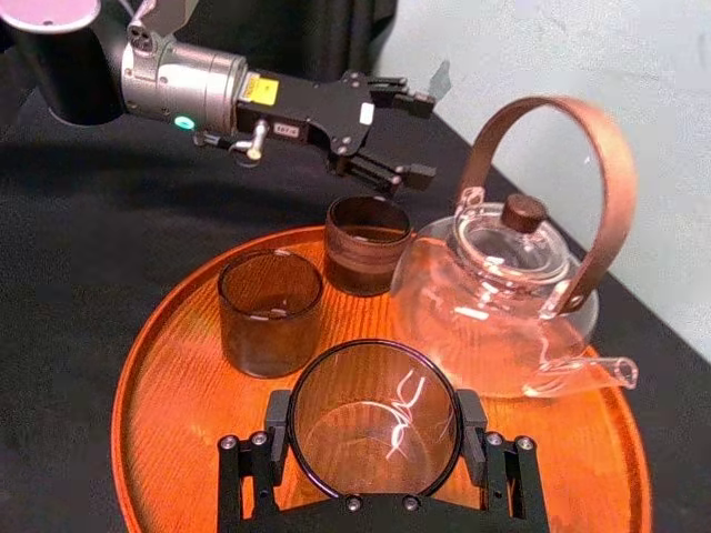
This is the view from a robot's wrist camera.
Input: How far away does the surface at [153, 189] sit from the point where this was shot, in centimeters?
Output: 45.6 cm.
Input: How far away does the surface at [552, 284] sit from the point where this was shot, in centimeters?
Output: 26.5 cm.
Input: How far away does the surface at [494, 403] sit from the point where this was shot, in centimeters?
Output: 30.4 cm.
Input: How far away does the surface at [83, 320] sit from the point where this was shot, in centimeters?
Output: 31.3 cm.
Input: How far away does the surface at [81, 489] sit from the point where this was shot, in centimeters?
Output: 22.8 cm.
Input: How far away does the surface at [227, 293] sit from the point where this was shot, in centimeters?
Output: 28.6 cm.
